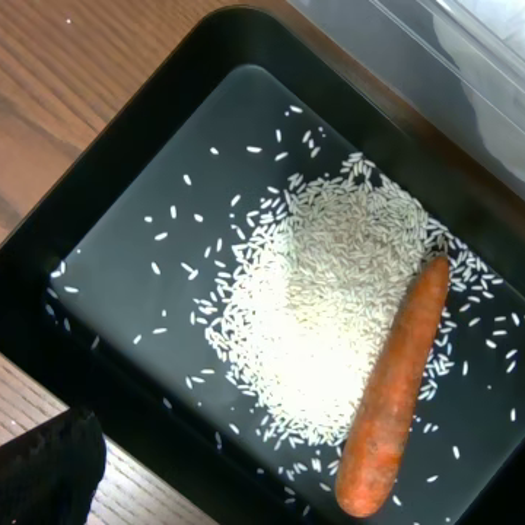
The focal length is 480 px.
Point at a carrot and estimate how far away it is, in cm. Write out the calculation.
Location: (372, 454)
Opposite edges: (369, 378), (418, 392)
Size in pixels = √((418 - 369)² + (392 - 378)²) = 51 px
Physical size ≈ 2.4 cm
Distance = focal length × physical size / size in pixels = 480 × 2.4 / 51 = 22.6 cm
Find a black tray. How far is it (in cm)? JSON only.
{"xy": [239, 51], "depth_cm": 23.2}
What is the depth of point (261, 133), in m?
0.243
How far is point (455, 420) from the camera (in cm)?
25.4
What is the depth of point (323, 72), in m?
0.221
